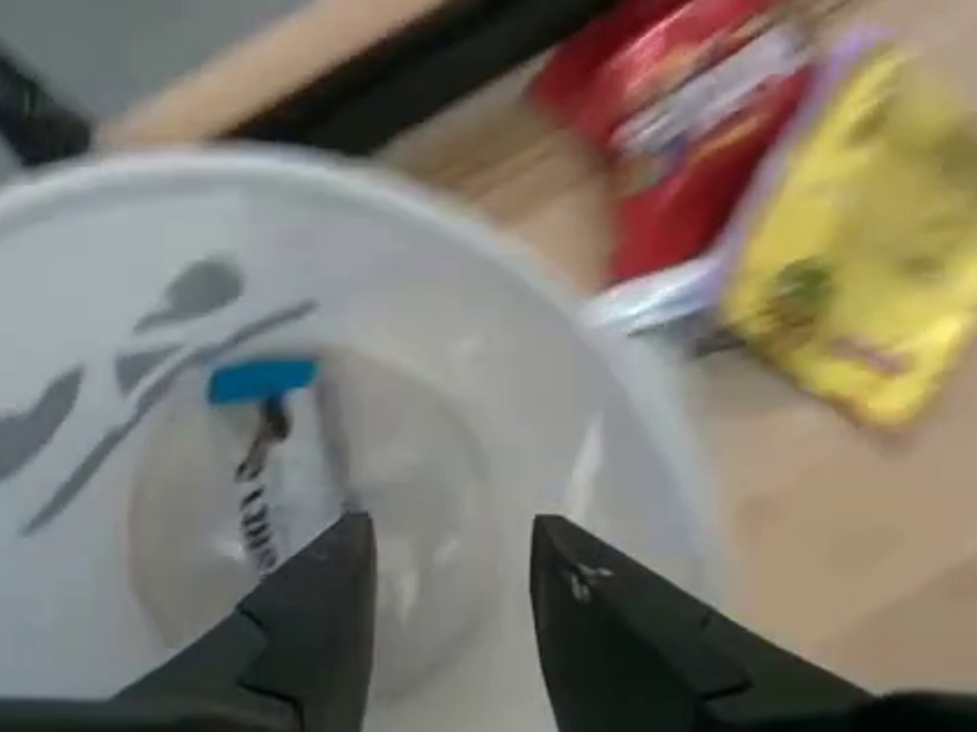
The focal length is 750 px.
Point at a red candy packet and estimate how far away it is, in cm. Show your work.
Pixel: (677, 82)
Edges: (606, 152), (812, 68)
Size in the image = √((812 - 606)² + (152 - 68)²) = 222 px
Actual size ≈ 5.6 cm
Distance = focal length × actual size / size in the image = 750 × 5.6 / 222 = 18.9 cm
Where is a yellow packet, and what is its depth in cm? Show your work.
Pixel: (899, 218)
Edges: (792, 377), (969, 111)
Size in the image = √((969 - 792)² + (377 - 111)²) = 320 px
Actual size ≈ 7.9 cm
Distance = focal length × actual size / size in the image = 750 × 7.9 / 320 = 18.5 cm
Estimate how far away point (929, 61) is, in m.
0.205
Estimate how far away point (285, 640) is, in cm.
6.7
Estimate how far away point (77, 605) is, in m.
0.191
